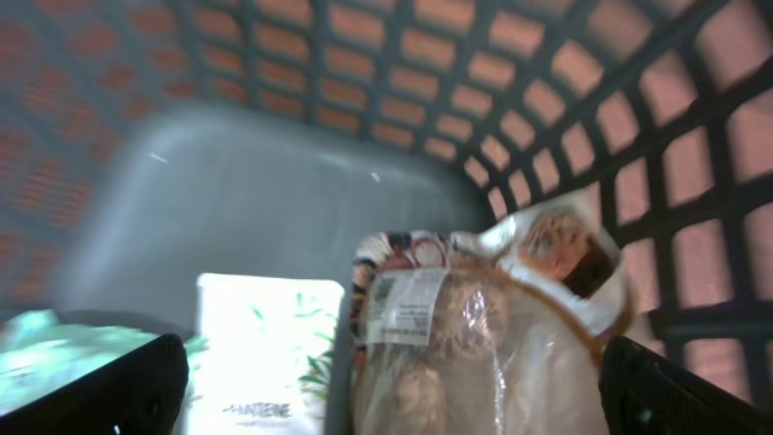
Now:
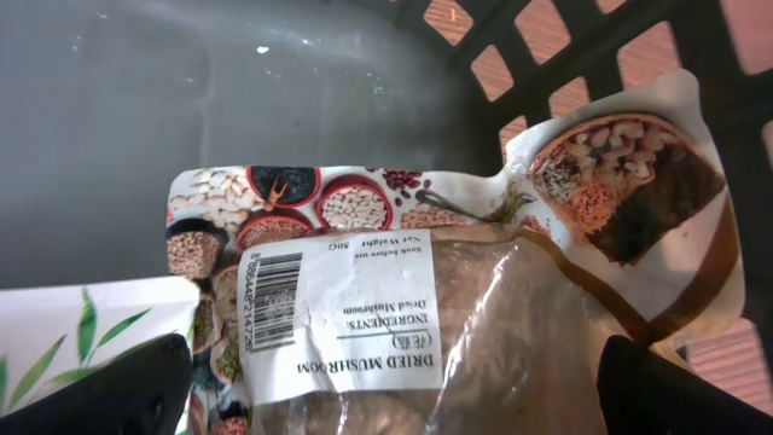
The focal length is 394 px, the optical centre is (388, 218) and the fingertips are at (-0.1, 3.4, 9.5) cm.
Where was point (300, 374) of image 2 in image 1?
[382, 332]
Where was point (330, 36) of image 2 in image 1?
[412, 174]
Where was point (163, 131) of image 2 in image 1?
[324, 212]
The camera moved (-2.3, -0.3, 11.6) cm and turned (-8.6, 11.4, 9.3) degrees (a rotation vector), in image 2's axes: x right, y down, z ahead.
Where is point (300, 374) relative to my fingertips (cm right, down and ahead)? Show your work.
Match in image 1: (382, 332)
Lens distortion: small
Without the rotation = (382, 332) rotated by (8.6, -11.4, -9.3) degrees = (318, 278)
Parallax in y = 278 - 374 = -96 px
Pixels from centre = 278 - 218 = 60 px
Depth = (focal length × move down - pixels from centre × move ahead) / parallax = (394 × (-0.3) - 60 × 11.6) / (-96) = (-118.2 - 696) / (-96) = -814.2 / (-96) = 8.5 cm
Right of the camera = (x - centre x) × depth / focal length = (300 - 388) × 8.5 / 394 = -1.9 cm
Down from the camera = (y - centre y) × depth / focal length = (374 - 218) × 8.5 / 394 = 3.4 cm
From the fingertips = (right, down, depth) - fingertips = (-1.9, 3.4, 8.5) - (-0.1, 3.4, 9.5) = (-1.8, 0.0, -1.0) cm
Between the fingers? yes
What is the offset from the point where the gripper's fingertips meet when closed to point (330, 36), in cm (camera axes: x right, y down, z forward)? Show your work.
Match in image 1: (412, 174)
Lens distortion: small
Without the rotation = (412, 174) rotated by (8.6, -11.4, -9.3) degrees = (320, 115)
Parallax in y = 115 - 36 = 79 px
Pixels from centre = 115 - 218 = -103 px
Depth = (focal length × move down - pixels from centre × move ahead) / parallax = (394 × (-0.3) - (-103) × 11.6) / 79 = (-118.2 - (-1194.8)) / 79 = 1076.6 / 79 = 13.6 cm
Right of the camera = (x - centre x) × depth / focal length = (330 - 388) × 13.6 / 394 = -2.0 cm
Down from the camera = (y - centre y) × depth / focal length = (36 - 218) × 13.6 / 394 = -6.3 cm
From the fingertips = (right, down, depth) - fingertips = (-2.0, -6.3, 13.6) - (-0.1, 3.4, 9.5) = (-1.9, -9.7, 4.1) cm
Between the fingers? no
